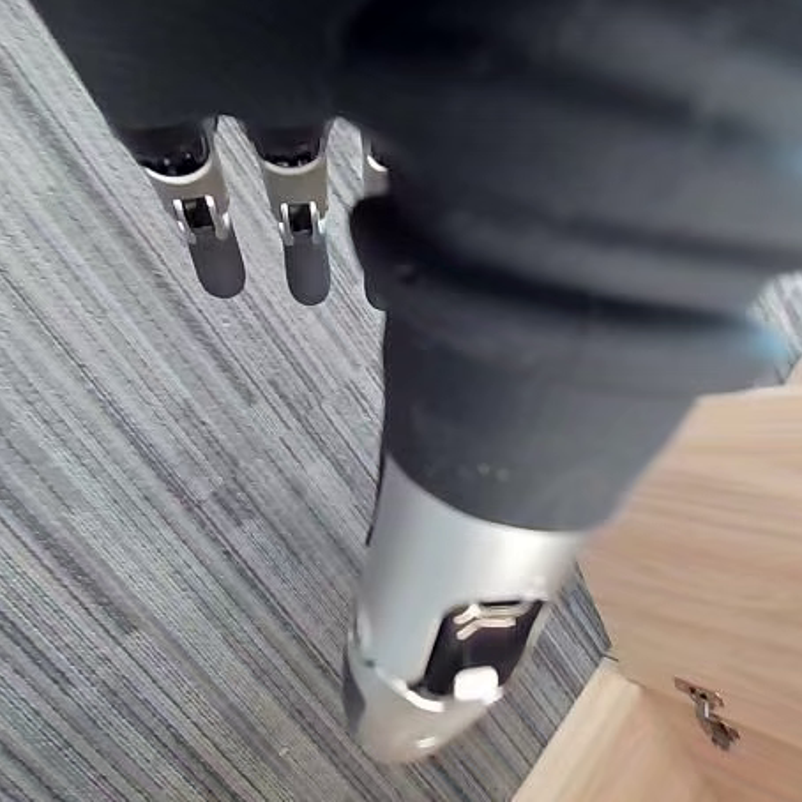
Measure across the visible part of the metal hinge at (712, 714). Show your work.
Real span ~ 9.2 cm
Endpoints: (693, 684), (731, 744)
Span in the image = sqrt((731 - 693)**2 + (744 - 684)**2) = 71 px
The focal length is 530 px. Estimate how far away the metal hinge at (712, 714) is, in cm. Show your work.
Distance from the camera = focal length * real span / span in the image = 530 * 9.2 / 71 = 68.7 cm
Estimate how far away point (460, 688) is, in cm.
10.1
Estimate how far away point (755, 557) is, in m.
0.533
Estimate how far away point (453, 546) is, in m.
0.083
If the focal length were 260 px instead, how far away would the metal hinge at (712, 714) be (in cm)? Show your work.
Distance from the camera = focal length * real span / span in the image = 260 * 9.2 / 71 = 33.7 cm
